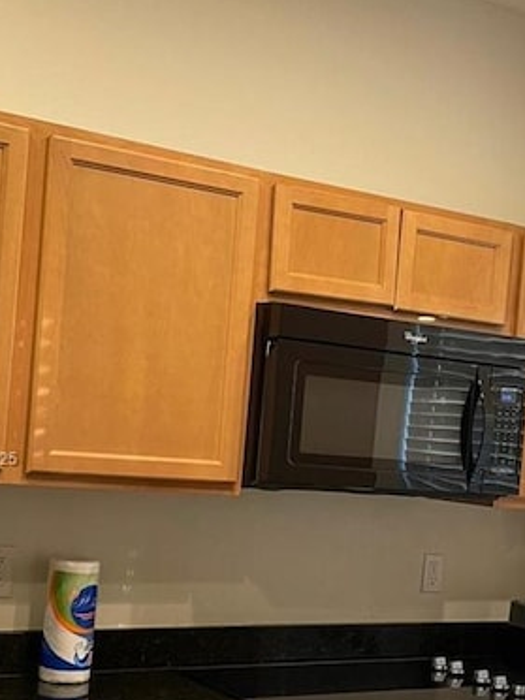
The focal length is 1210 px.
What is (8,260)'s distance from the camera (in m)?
2.57

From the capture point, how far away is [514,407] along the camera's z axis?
313 centimetres

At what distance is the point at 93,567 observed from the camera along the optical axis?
9.16ft

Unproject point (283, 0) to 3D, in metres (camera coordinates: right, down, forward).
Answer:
(0.06, -0.92, 3.30)

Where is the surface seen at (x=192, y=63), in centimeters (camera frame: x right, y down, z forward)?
(-17, -72, 317)

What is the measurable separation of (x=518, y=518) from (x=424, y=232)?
3.51ft

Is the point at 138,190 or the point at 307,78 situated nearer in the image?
the point at 138,190

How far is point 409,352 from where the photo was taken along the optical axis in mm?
2960

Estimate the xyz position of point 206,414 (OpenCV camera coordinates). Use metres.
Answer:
(-0.13, 0.15, 2.78)

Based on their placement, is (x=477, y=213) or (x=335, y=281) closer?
(x=335, y=281)

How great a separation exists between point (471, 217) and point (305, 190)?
1.67 ft

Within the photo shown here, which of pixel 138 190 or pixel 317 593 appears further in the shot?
pixel 317 593

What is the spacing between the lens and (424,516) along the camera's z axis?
3.50 m

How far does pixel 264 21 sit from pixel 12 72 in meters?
0.70

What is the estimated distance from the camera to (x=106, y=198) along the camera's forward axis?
268 cm

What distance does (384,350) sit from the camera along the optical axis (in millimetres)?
2925

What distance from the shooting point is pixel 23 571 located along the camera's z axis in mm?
2932

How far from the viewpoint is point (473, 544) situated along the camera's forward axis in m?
3.58

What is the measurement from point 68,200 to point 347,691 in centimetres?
134

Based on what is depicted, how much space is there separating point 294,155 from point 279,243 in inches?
20.3

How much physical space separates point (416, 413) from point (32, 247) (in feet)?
3.30
